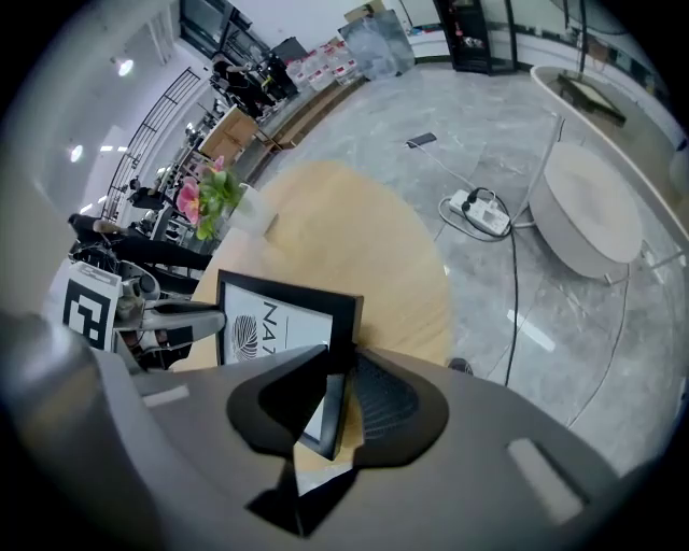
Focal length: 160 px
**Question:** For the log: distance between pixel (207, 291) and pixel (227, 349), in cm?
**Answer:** 28.0 centimetres

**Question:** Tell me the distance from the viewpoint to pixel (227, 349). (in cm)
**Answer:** 17.9 centimetres

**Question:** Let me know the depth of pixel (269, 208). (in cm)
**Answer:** 25.0 centimetres

